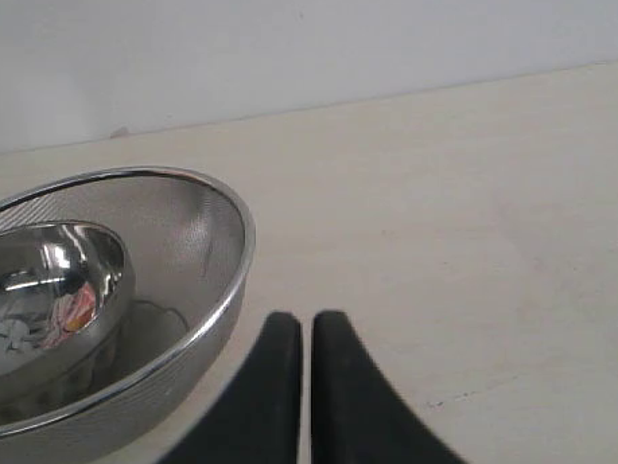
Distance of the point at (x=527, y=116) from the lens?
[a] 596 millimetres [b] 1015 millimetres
[a] 596 millimetres
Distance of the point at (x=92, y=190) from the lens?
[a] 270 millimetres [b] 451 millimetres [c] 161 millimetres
[b] 451 millimetres
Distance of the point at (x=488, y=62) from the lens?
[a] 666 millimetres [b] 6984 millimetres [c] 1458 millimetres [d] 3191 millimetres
[a] 666 millimetres
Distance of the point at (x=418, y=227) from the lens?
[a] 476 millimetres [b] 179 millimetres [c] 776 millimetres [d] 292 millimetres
[a] 476 millimetres
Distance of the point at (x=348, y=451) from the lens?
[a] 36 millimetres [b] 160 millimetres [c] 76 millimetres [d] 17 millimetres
[c] 76 millimetres
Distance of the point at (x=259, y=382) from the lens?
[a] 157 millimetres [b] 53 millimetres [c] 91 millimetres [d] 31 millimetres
[c] 91 millimetres
